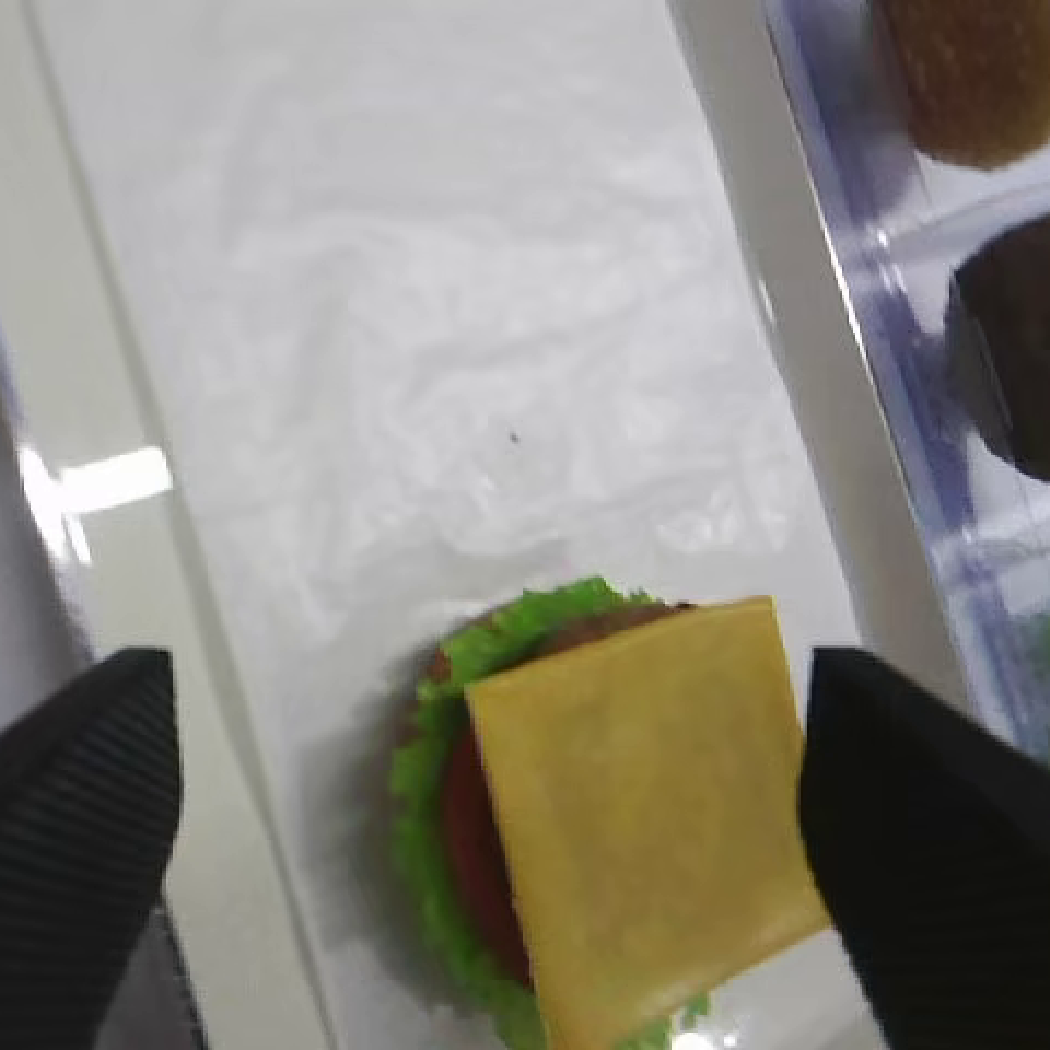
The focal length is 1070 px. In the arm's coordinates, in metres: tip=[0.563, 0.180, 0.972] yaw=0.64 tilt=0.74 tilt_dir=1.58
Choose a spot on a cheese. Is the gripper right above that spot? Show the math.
Cheese: at (642, 749)
Where the gripper would land: (180, 711)
Gap right in the image ~ 0.096 m
Gap up in the image ~ -0.009 m
Image right, in the arm's axes = (cos(yaw), sin(yaw)) = (cos(0.64), sin(0.64)) = (0.802, 0.597)
Image up, in the arm's axes = (-sin(yaw), cos(yaw)) = (-0.597, 0.802)
Move = gap right * image right + gap up * image up = 0.096 * (0.802, 0.597) + (-0.009) * (-0.597, 0.802) = (0.082, 0.050) m
Target = tip + move = (0.563, 0.180) + (0.082, 0.050) = (0.645, 0.230) m
Distance to move = sqrt(0.082**2 + 0.050**2) = 0.096 m
Lined up (within 0.02 m)? 0.096 >= 0.02, so no
